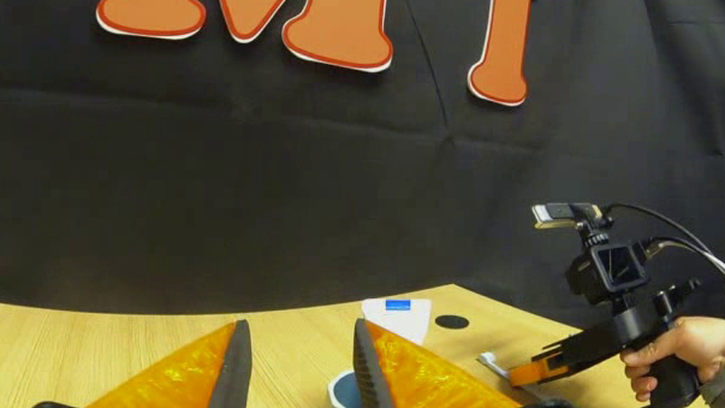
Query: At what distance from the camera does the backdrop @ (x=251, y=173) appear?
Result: 0.445 metres
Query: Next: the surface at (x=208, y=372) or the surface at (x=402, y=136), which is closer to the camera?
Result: the surface at (x=208, y=372)
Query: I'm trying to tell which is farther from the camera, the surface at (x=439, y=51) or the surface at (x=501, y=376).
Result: the surface at (x=439, y=51)
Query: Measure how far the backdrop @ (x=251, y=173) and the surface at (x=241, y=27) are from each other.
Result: 0.197 metres
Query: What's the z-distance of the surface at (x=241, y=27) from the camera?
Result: 0.368 metres
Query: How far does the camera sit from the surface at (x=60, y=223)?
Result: 0.341 metres
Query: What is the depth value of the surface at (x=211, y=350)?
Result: 0.120 metres
